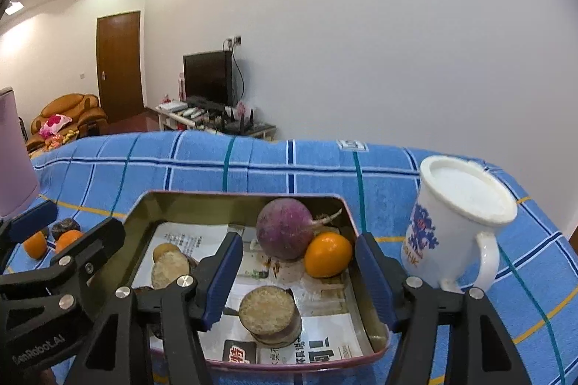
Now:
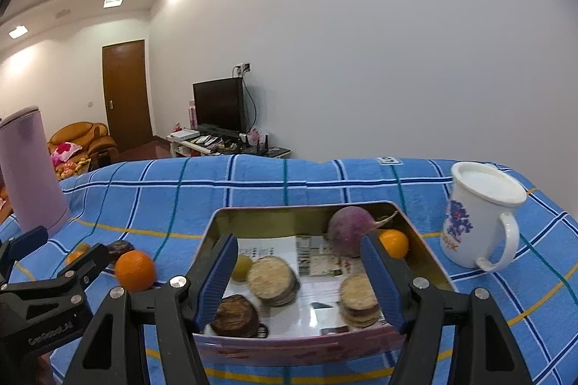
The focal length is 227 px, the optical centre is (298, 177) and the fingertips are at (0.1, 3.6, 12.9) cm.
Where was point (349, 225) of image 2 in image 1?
[275, 223]
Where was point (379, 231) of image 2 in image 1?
[316, 233]
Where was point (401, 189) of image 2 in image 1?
[361, 181]
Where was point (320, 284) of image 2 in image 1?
[239, 286]
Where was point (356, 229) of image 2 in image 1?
[283, 228]
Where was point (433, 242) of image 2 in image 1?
[393, 248]
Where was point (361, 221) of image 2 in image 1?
[291, 219]
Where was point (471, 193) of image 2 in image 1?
[440, 201]
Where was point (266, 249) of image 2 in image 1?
[194, 238]
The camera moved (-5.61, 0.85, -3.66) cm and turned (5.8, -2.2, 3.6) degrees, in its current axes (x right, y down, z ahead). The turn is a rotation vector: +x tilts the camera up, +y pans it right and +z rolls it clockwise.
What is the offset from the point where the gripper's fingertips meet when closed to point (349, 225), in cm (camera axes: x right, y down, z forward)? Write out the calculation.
Match in image 1: (275, 223)
Lens distortion: small
With the camera's turn undone = (275, 223) rotated by (-5.8, 2.2, -3.6) degrees = (287, 248)
Shift in x = 287 - 349 = -62 px
Pixels from centre = 287 - 298 = -11 px
Depth = (focal length * move right - pixels from centre * move ahead) / shift = (227 * (-5.61) - (-11) * (-3.66)) / (-62) = (-1273.47 - 40.26) / (-62) = -1313.73 / (-62) = 21.2 cm
Right of the camera: about 4.9 cm
Down from the camera: about 4.6 cm
From the fingertips = (right, down, depth) - fingertips = (4.9, 4.6, 21.2) - (0.1, 3.6, 12.9) = (4.8, 1.0, 8.3) cm
Between the fingers? no
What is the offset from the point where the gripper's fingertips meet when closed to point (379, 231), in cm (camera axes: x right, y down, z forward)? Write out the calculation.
Match in image 1: (316, 233)
Lens distortion: too large to triangulate
Depth by eye: about 20.9 cm
Right of the camera: about 8.0 cm
Down from the camera: about 5.3 cm
From the fingertips = (right, down, depth) - fingertips = (8.0, 5.3, 20.9) - (0.1, 3.6, 12.9) = (7.9, 1.7, 8.0) cm
Between the fingers? no
